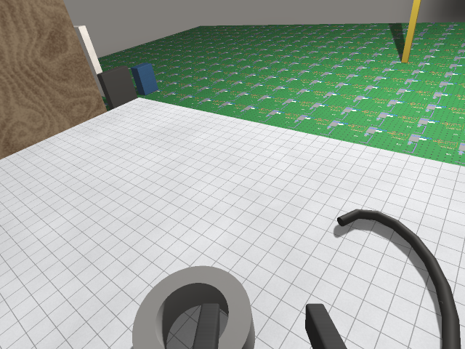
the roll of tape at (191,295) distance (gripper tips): 1.7 inches
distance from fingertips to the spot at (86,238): 5.6 inches
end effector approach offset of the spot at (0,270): 2.7 inches
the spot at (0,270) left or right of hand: left
